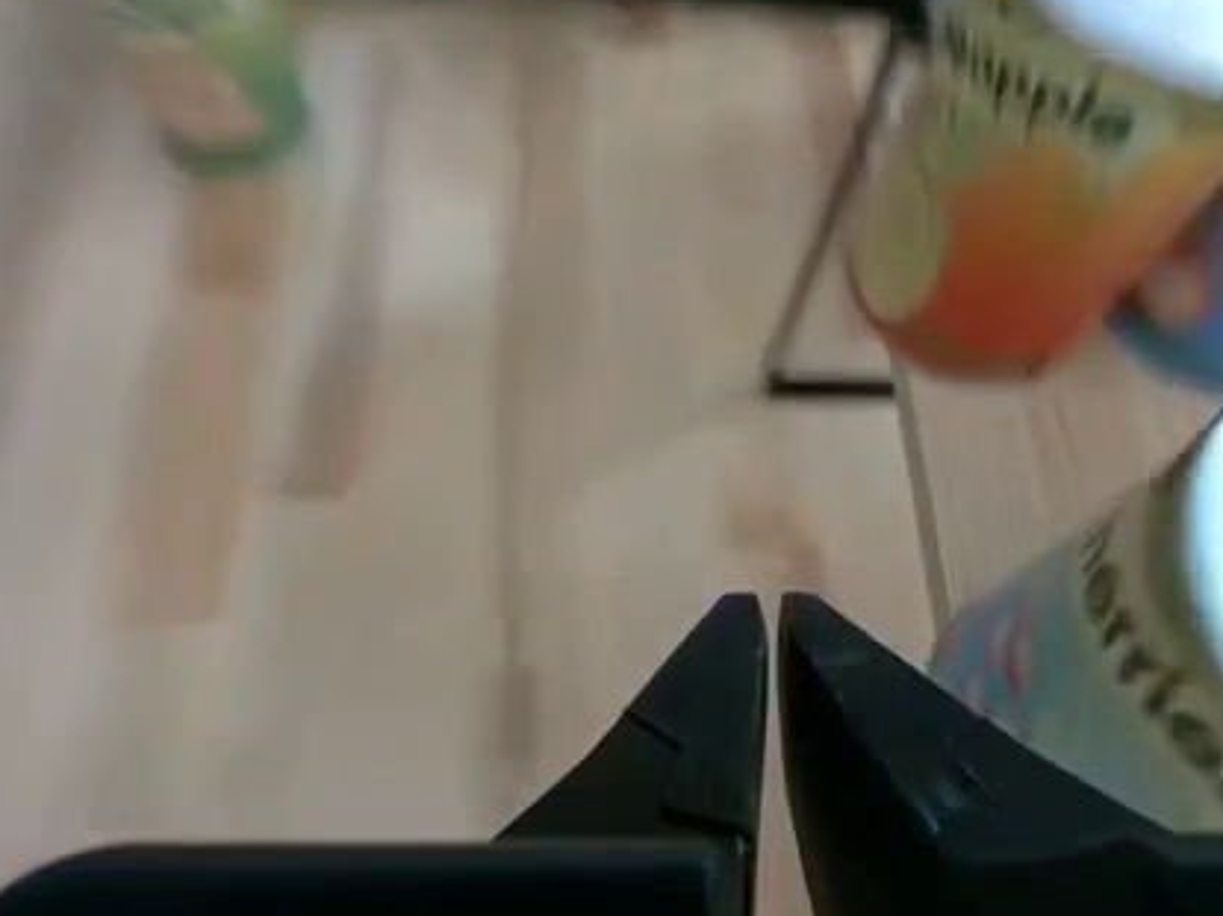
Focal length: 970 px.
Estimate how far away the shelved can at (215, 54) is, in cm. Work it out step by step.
Actual span ~ 6.1 cm
Endpoints: (135, 73), (293, 37)
Apparent span = sqrt((293 - 135)**2 + (73 - 37)**2) = 162 px
Distance from the camera = focal length * actual span / apparent span = 970 * 6.1 / 162 = 36.5 cm
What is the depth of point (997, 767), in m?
0.068
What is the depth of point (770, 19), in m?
0.498
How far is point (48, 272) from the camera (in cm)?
38.2
